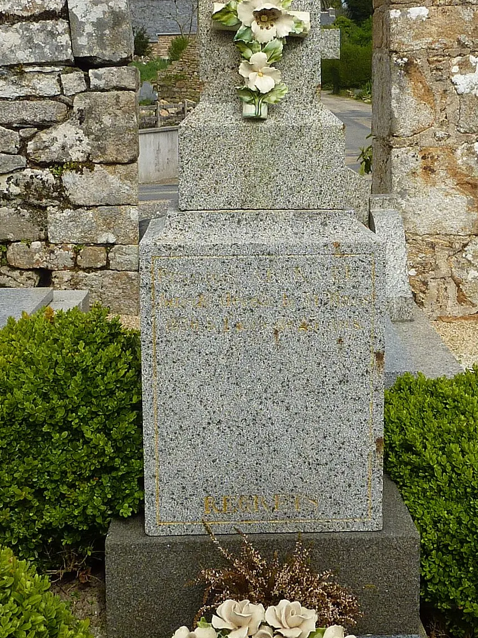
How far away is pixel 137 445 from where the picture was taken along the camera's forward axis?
12.1ft

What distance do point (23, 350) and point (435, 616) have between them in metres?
1.73

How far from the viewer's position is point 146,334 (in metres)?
3.31

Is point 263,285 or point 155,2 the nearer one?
point 263,285

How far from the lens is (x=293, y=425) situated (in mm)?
3378

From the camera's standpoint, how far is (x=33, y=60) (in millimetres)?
8160

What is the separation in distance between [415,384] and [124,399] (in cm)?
114

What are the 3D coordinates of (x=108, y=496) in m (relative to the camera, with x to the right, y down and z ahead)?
(-0.43, 0.58, 3.66)

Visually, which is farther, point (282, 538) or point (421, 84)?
point (421, 84)

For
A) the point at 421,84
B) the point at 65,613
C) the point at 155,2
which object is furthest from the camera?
the point at 155,2

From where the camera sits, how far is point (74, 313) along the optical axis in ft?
14.0

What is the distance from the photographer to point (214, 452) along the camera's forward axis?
340 cm

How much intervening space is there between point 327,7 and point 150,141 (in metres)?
20.1

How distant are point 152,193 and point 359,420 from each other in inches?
546

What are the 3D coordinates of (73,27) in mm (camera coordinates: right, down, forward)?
(-1221, -2143, 8060)

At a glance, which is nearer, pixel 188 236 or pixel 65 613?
pixel 65 613

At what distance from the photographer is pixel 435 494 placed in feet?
12.1

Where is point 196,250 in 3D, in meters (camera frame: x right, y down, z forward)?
(-0.13, -0.20, 3.23)

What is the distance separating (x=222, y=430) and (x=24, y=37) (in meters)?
5.55

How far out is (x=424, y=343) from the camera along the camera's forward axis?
21.4 ft

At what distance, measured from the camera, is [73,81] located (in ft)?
26.8

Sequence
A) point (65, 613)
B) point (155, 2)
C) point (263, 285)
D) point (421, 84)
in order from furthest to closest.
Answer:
point (155, 2) → point (421, 84) → point (263, 285) → point (65, 613)

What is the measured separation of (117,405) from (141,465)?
215 millimetres
